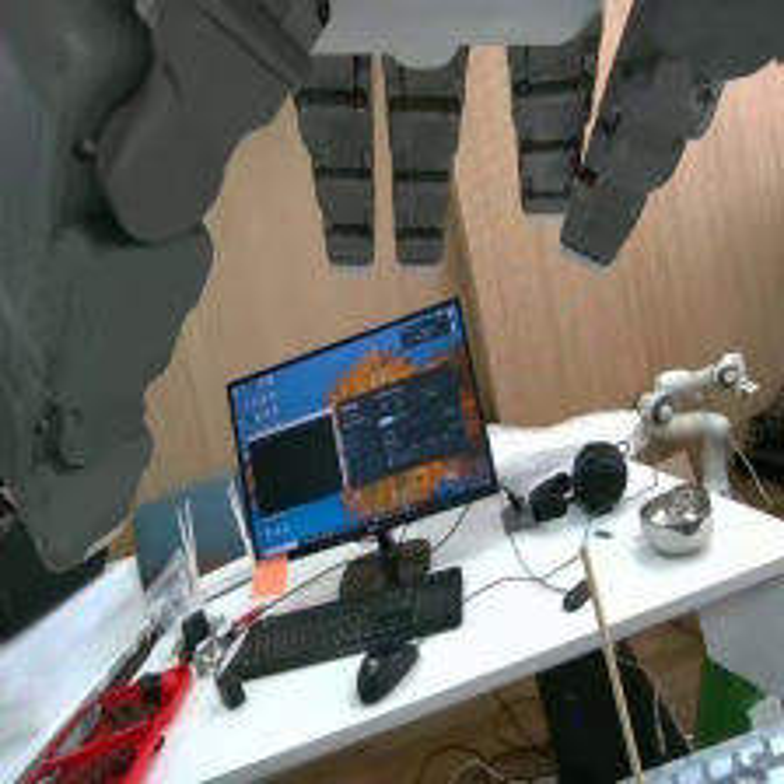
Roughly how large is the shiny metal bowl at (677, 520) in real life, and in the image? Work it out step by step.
Actual span ≈ 10.4 cm
Edge pixels: (677, 488), (677, 554)
Span in the image = 554 − 488 = 66 px
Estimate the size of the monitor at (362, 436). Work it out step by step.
Actual span ≈ 54.0 cm
Edge pixels: (241, 482), (477, 394)
Span in the image = √((477 − 241)² + (482 − 394)²) = 252 px
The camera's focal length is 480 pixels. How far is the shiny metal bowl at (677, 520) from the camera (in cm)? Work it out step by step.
Distance = focal length × actual span ÷ span in the image = 480 × 10.4 ÷ 66 = 75.6 cm
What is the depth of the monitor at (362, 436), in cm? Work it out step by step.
Distance = focal length × actual span ÷ span in the image = 480 × 54.0 ÷ 252 = 102.9 cm
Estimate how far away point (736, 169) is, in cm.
266.5
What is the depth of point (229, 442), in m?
2.69
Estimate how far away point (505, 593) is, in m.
0.82
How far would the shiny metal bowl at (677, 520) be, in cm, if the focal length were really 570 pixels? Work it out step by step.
Distance = focal length × actual span ÷ span in the image = 570 × 10.4 ÷ 66 = 89.8 cm
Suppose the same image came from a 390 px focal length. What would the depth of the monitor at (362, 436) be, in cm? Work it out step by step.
Distance = focal length × actual span ÷ span in the image = 390 × 54.0 ÷ 252 = 83.6 cm
